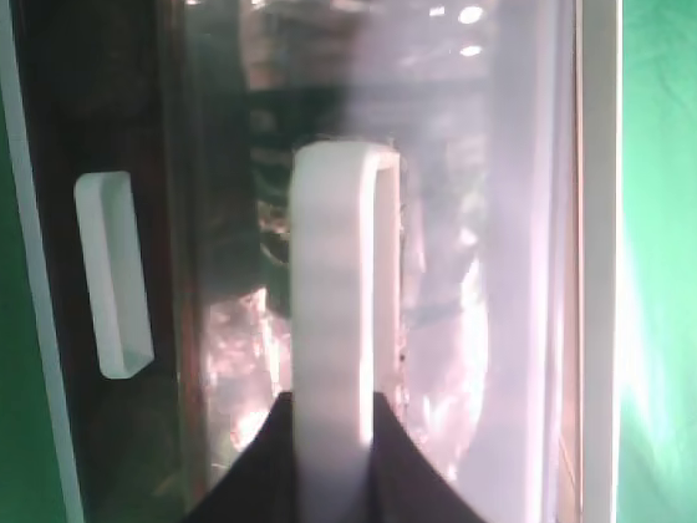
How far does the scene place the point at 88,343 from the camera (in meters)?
0.33

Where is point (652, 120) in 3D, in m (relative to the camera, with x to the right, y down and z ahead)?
(0.224, -0.104, 0.458)

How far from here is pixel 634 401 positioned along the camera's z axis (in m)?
0.50

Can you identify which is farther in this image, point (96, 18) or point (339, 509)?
point (96, 18)

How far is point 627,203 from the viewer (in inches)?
18.57

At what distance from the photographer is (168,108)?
299mm

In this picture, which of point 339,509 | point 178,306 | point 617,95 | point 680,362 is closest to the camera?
point 339,509

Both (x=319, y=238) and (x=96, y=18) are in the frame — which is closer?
(x=319, y=238)

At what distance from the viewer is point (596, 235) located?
272mm

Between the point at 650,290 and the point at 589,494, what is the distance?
24.3 centimetres

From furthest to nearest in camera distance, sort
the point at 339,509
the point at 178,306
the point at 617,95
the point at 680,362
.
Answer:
the point at 680,362 > the point at 178,306 > the point at 617,95 > the point at 339,509

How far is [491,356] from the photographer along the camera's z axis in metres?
0.29

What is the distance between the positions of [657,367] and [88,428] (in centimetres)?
41.8

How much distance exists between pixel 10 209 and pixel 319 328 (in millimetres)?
283

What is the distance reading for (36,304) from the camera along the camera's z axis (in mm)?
328

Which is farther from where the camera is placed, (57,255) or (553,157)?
(57,255)

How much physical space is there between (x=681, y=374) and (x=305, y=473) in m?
0.48

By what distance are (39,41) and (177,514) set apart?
0.851ft

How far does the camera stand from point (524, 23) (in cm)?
27.0

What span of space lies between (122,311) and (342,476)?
0.780ft

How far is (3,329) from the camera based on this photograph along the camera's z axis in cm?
30.9

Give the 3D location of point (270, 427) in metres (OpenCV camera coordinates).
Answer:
(-0.012, 0.026, 0.096)

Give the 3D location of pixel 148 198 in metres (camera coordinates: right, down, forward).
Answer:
(-0.102, -0.032, 0.308)
